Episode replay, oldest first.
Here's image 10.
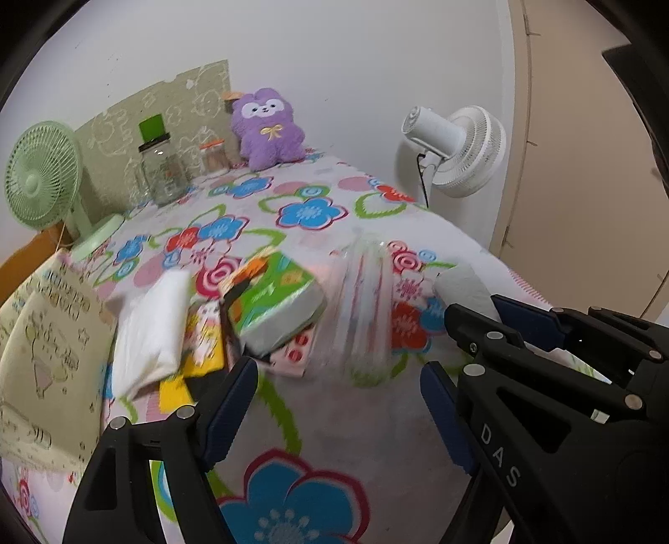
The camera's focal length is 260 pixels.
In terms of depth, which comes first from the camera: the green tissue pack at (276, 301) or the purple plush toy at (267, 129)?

The green tissue pack.

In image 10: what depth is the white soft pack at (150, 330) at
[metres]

0.11 metres.

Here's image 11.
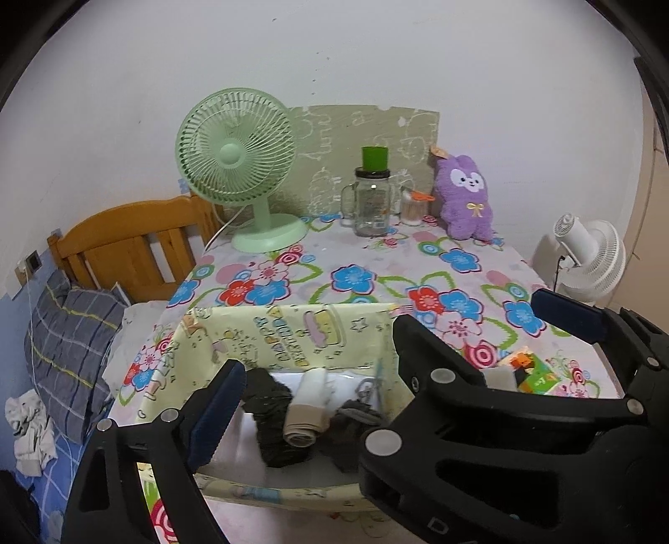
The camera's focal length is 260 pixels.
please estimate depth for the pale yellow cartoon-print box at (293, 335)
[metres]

0.23 metres.

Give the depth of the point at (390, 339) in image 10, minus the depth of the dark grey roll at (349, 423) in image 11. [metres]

-0.04 metres.

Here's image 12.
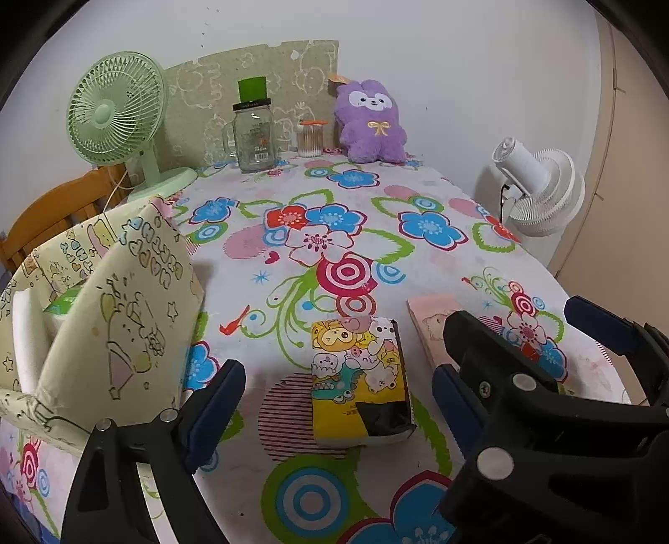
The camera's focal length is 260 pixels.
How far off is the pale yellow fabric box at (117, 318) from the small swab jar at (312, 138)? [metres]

0.50 metres.

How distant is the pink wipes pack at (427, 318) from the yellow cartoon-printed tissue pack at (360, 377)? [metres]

0.07 metres.

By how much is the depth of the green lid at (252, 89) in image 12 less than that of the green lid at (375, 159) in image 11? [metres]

0.11 metres.

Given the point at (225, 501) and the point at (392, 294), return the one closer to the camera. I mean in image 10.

The point at (225, 501).

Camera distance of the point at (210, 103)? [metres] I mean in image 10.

0.42 metres.

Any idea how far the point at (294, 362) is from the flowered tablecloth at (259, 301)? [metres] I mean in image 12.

0.06 metres.

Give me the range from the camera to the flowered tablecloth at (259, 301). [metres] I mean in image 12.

0.20 metres.

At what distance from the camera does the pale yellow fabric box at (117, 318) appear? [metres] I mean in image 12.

0.08 metres.

